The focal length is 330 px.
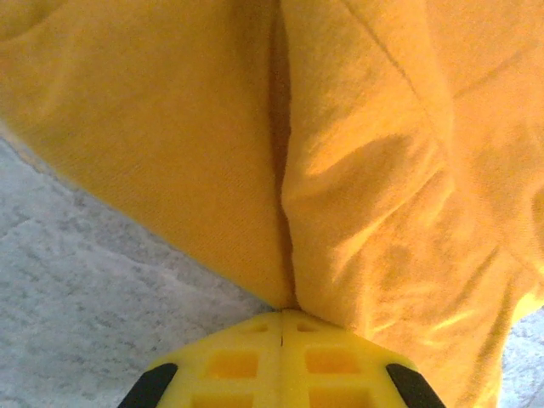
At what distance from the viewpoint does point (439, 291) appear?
0.10m

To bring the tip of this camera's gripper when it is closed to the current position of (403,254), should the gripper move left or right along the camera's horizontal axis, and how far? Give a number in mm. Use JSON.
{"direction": "right", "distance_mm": 35}

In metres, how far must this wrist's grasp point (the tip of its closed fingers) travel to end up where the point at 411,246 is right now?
0.04

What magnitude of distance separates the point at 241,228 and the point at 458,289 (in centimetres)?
7.4

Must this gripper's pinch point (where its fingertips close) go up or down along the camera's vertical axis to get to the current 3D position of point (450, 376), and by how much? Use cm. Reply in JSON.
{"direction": "down", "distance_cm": 2.5}

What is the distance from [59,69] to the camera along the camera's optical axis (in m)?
0.06

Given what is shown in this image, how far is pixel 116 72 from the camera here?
0.210 ft

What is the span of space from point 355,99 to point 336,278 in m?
0.04

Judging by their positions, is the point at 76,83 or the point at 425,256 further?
the point at 425,256

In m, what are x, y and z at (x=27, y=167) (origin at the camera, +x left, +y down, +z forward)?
(0.049, -0.007, 0.065)

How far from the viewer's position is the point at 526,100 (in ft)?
0.34

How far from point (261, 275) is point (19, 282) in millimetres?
54

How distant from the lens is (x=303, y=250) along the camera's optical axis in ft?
0.27

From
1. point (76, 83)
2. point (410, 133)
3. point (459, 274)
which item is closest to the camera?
point (76, 83)

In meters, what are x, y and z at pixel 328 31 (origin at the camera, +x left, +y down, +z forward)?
(-0.011, -0.036, 0.069)

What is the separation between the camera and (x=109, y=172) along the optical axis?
0.223ft

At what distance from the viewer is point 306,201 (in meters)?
0.08

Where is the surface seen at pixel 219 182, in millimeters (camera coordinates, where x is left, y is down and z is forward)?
(13, -5, 77)

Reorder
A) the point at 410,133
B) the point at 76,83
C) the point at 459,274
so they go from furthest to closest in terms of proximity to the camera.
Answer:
the point at 459,274 → the point at 410,133 → the point at 76,83

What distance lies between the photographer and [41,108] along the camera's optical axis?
0.06 metres

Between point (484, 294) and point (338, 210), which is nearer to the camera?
point (338, 210)

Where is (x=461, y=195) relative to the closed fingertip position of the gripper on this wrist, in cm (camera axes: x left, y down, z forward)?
(-5.6, -3.8, 0.9)

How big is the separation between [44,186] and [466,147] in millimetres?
110

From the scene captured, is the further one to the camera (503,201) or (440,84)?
(503,201)

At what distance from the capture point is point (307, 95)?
72 millimetres

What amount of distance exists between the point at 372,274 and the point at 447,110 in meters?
0.05

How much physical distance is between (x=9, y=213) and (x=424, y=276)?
0.11 metres
